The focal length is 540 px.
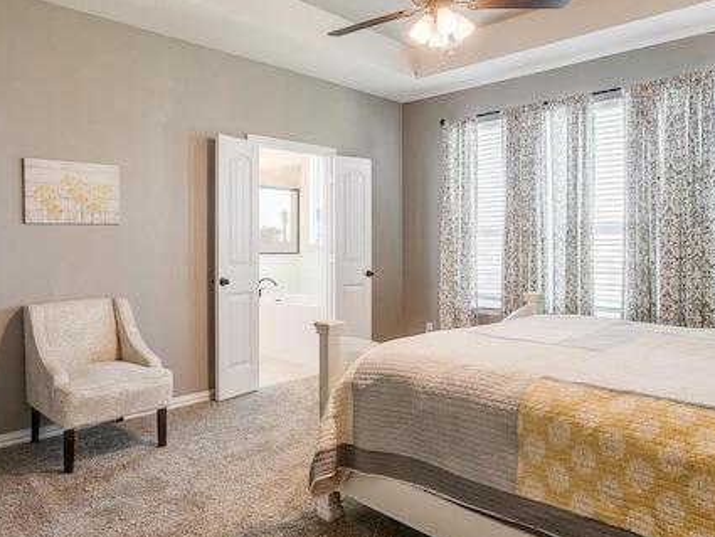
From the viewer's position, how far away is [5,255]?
10.0 ft

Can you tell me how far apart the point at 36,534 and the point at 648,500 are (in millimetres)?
2236

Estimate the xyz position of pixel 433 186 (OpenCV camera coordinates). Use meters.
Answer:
(0.76, -0.85, 5.68)

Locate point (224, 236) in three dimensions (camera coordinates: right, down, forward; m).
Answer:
(-1.03, -0.25, 4.11)

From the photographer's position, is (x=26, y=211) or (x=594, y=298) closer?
(x=26, y=211)

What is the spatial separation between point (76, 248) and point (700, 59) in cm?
450

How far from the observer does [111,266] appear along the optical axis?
3548 mm

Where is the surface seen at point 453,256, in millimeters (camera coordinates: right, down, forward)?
(909, -121, 5403)

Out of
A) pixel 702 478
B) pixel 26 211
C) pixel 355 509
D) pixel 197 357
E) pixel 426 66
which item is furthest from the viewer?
pixel 426 66

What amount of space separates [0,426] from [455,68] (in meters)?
4.33

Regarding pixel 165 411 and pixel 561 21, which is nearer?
pixel 165 411

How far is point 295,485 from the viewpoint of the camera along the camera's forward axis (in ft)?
8.94

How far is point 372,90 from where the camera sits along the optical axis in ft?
17.6

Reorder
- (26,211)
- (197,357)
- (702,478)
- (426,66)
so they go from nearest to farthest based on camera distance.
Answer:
(702,478)
(26,211)
(197,357)
(426,66)

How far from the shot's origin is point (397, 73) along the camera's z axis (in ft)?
16.0

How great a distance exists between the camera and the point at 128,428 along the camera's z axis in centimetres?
346

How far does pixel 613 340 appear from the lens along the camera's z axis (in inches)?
105

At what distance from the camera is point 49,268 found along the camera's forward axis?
3252mm

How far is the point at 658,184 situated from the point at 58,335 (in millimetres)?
4254

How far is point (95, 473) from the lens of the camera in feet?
9.08

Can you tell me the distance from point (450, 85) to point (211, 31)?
2471 millimetres

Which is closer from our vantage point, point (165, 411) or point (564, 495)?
point (564, 495)

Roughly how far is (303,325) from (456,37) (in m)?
3.45
